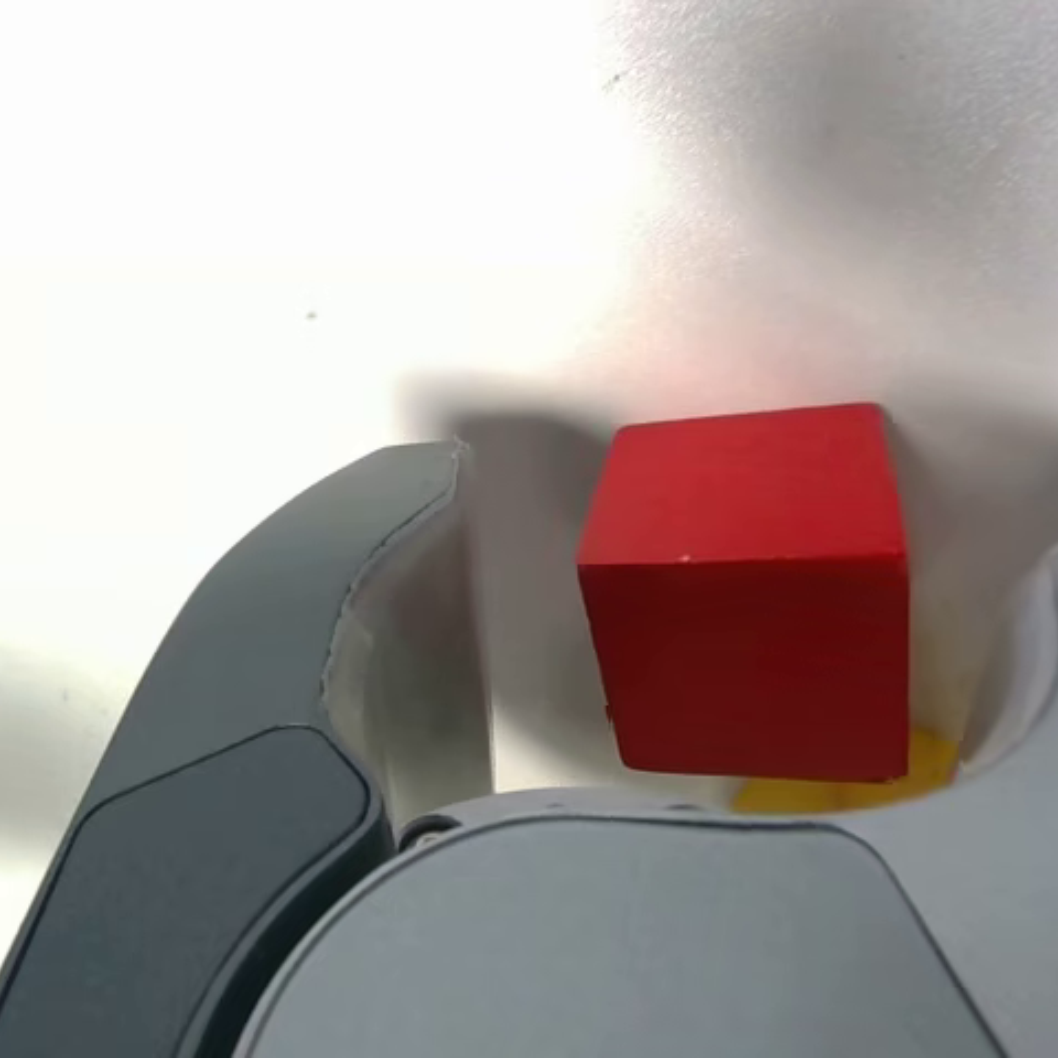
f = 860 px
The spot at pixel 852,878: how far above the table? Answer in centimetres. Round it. ~9 cm.
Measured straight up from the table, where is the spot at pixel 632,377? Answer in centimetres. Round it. ~0 cm.
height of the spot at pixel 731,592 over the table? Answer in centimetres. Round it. ~4 cm.
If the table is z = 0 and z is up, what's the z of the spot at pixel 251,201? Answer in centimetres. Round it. ~0 cm.
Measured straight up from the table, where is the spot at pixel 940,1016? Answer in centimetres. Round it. ~10 cm.
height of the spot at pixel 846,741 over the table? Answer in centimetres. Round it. ~4 cm.
